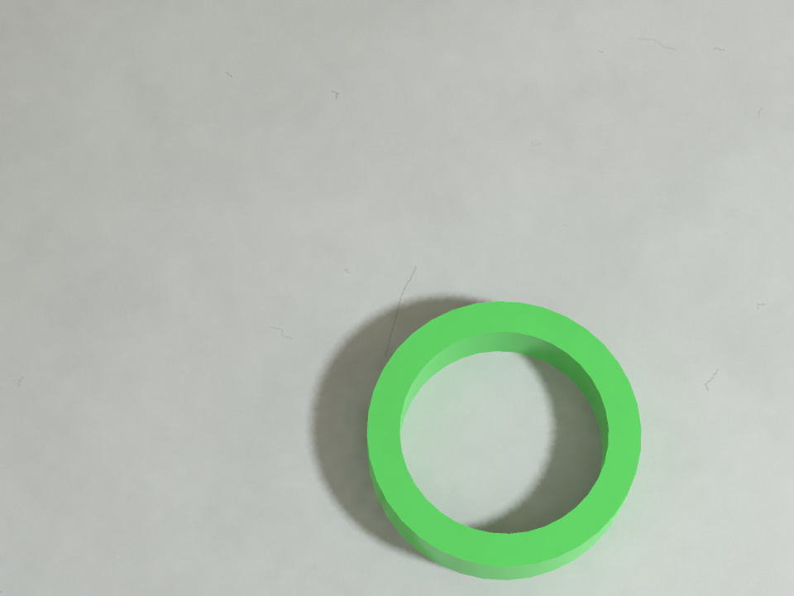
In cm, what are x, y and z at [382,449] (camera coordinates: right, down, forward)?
(-0.5, 5.5, 78.6)

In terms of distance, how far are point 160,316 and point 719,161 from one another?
22.6 centimetres

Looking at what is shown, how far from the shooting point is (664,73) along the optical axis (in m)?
0.86

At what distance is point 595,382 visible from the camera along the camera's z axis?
79.5 cm

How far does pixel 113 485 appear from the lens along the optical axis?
0.81 meters

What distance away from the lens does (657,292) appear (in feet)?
2.73

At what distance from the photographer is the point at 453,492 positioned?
806mm

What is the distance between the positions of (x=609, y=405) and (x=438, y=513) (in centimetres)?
7.5

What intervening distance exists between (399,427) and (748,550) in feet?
0.45

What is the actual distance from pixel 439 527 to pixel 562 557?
46 mm

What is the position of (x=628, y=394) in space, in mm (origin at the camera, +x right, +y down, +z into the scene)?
(85, 35, 793)

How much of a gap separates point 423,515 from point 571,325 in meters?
0.09

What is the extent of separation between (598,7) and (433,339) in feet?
0.54

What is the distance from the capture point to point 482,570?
783 mm

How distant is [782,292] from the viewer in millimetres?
832

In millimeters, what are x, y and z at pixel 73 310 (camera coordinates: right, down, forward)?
(-124, 5, 828)

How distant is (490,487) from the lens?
2.646 ft

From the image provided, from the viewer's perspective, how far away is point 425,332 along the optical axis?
2.627ft

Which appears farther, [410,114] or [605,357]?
[410,114]
